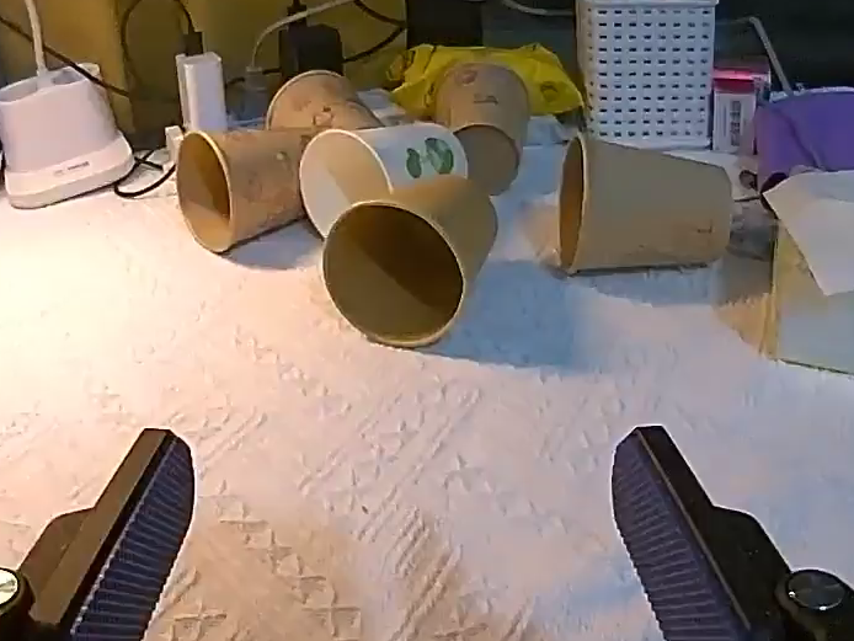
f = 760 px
**Where would the desk lamp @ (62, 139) land, bottom or top, once the image is given a quarter-turn clockwise?**
top

**Would the desk lamp be left of centre in a horizontally flipped copy of this image?**
no

**If you set aside whichever of the desk lamp and the brown paper cup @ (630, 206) is farther from the camera, is the brown paper cup what remains?**
yes

**If you stood opposite the camera facing the lens, which side is the white basket @ (644, 51) on, right or left?**
left

**By the rule that equal-sized things look smaller with distance, which of two equal-sized objects at these positions would seem largest, the brown paper cup or the desk lamp?**
the brown paper cup

